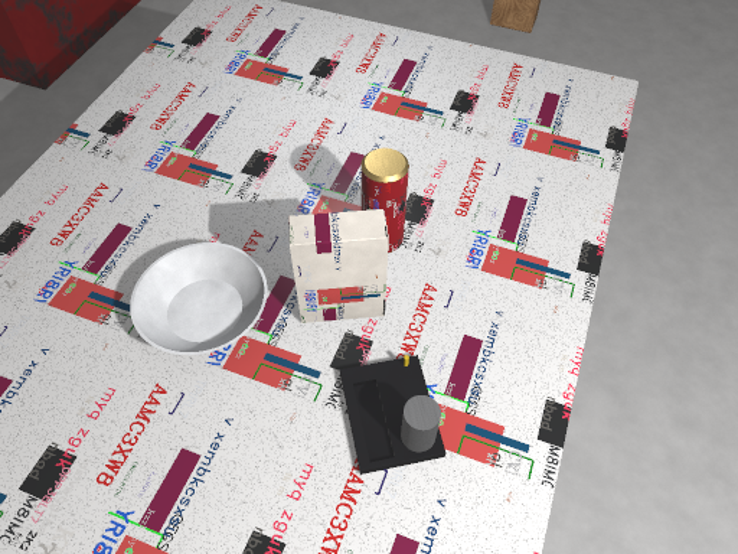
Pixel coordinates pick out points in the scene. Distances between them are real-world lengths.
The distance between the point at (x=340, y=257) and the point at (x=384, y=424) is 17.9 centimeters.
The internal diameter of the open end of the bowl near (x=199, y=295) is 14.4 centimeters.
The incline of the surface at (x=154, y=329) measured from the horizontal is 45°.
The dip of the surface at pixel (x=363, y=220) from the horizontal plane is 0°.
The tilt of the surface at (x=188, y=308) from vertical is 90°.
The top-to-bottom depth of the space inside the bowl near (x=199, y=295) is 3.0 centimeters.
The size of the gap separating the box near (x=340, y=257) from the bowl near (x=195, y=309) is 3.4 centimeters.
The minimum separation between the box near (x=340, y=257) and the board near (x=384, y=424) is 6.3 centimeters.
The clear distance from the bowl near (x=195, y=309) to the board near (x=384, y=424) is 10.4 centimeters.
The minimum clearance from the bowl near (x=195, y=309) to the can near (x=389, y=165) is 13.3 centimeters.
